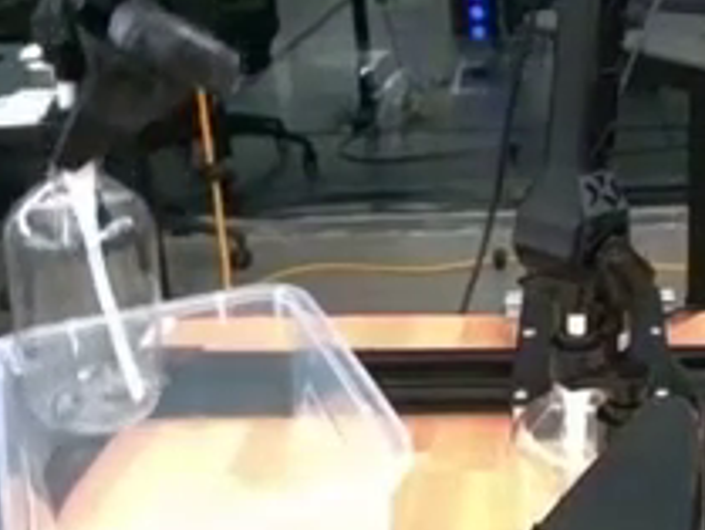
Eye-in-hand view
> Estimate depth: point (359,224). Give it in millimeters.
3684 millimeters
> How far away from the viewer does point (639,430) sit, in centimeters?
9.1 centimeters
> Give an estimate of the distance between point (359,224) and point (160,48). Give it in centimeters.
314.6 centimeters
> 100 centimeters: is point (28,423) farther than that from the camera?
no
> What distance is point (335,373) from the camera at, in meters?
0.612 meters
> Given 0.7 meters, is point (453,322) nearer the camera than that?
no
